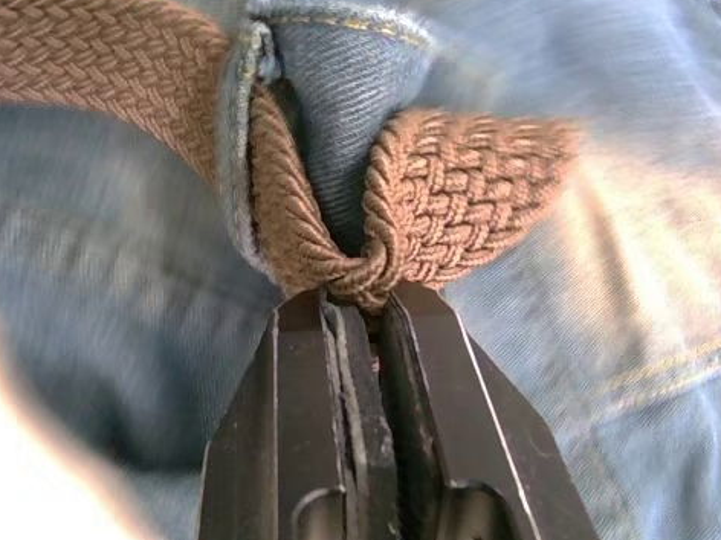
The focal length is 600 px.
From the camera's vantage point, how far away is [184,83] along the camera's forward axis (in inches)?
4.28

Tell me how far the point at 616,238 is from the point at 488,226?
4.44 inches

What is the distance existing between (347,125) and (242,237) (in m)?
0.03

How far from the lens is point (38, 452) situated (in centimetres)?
12.1

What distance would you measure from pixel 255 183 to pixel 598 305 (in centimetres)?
12.9

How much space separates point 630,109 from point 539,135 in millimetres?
129

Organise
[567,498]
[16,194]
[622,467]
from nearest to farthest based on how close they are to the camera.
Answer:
[567,498] < [16,194] < [622,467]

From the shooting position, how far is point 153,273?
123 millimetres

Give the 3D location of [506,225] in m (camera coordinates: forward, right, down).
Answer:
(0.101, 0.024, -0.007)

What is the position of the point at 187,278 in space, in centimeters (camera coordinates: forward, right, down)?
(12.3, -3.7, 0.2)

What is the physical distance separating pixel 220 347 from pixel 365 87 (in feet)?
0.21

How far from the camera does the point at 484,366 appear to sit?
0.231 ft

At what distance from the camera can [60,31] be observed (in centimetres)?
11.0

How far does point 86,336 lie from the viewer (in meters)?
0.13

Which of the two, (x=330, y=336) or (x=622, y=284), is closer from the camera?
(x=330, y=336)

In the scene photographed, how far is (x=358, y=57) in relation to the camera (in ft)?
0.29

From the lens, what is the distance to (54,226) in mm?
122

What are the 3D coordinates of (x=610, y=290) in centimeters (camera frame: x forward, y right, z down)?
(18.9, 7.5, 0.6)

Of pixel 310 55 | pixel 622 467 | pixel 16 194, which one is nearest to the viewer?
pixel 310 55

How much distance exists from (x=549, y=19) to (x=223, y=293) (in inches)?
6.32

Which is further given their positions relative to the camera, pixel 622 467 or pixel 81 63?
pixel 622 467

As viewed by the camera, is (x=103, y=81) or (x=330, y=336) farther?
(x=103, y=81)

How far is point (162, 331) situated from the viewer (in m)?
0.13
